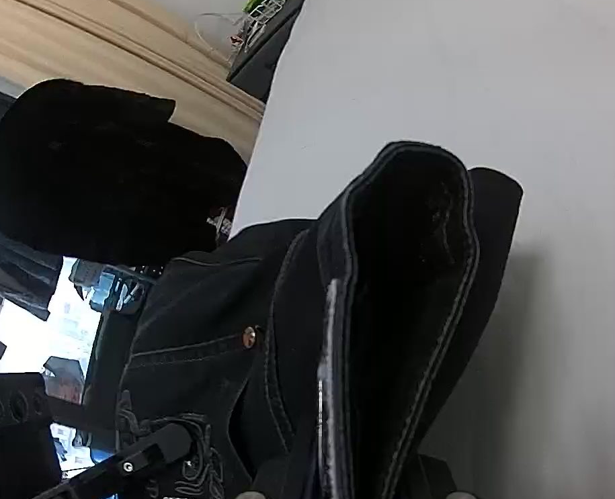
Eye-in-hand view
What depth does the camera see the point at (587, 133) at? [cm] Number only.

19

What's the as-the-crow-flies distance from the point at (495, 109) to the grey label seen at (333, 442)? [cm] Number only.

26

what is distance of the grey label seen at (333, 442) to the camera
[cm] Number only.

8

Is the point at (593, 175) less than 40 centimetres away from where the picture was taken?

Yes.

What's farther from the viewpoint: the point at (80, 93) or the point at (540, 352)?

point at (80, 93)

Is the distance from the camera to the point at (495, 109) greater than the distance to the point at (344, 76)?

No.

